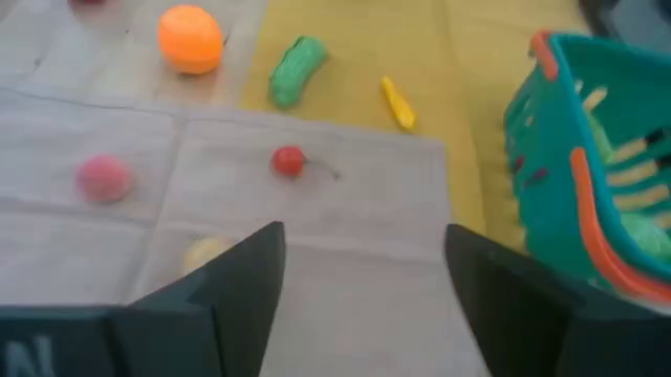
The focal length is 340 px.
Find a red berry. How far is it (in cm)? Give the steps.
Position in the image: (287, 156)
Endpoints: (274, 154), (304, 165)
Span in the image = √((304 - 274)² + (165 - 154)²) = 32 px
Real span ≈ 2.4 cm
Depth = focal length · real span / span in the image = 340 · 2.4 / 32 = 25.5 cm
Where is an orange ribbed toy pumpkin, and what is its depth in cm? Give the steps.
Position in the image: (190, 31)
Endpoints: (158, 39), (222, 39)
Span in the image = 222 - 158 = 64 px
Real span ≈ 5.1 cm
Depth = focal length · real span / span in the image = 340 · 5.1 / 64 = 27.1 cm
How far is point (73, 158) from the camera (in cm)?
24.9
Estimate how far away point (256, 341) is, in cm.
7.9
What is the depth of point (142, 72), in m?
0.30
